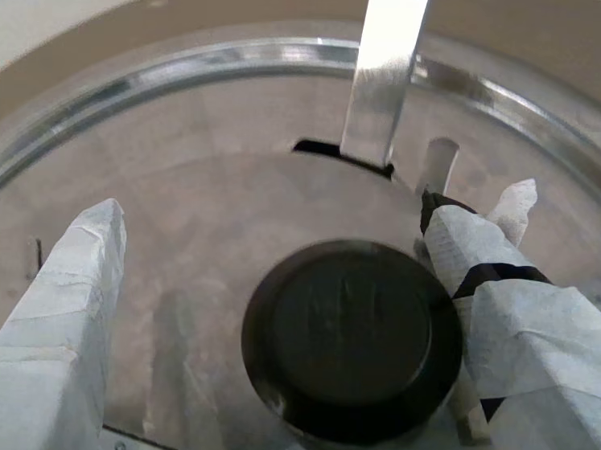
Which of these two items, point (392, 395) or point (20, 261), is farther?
point (20, 261)

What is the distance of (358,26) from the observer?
7.17 inches

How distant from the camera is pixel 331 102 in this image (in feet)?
0.57

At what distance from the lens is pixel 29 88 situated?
0.19 metres

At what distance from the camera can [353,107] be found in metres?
0.15

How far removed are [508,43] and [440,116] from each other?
0.03 m

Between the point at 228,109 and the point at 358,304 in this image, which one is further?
the point at 228,109

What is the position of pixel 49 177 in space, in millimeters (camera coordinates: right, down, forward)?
(-86, -16, 169)

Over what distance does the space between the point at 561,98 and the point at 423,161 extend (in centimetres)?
4.1

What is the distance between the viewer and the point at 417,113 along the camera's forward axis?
16.6cm

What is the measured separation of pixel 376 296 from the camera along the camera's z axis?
11.1cm

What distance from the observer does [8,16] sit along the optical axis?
0.706 feet

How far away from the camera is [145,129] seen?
0.576 ft

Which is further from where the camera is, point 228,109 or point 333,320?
point 228,109

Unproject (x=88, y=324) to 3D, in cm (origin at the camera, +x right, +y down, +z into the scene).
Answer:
(-3.6, 1.7, 8.3)

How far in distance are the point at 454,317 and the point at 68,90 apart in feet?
0.50

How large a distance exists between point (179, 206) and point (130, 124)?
0.137ft

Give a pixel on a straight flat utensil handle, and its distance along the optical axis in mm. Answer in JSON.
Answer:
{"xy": [393, 49], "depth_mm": 141}
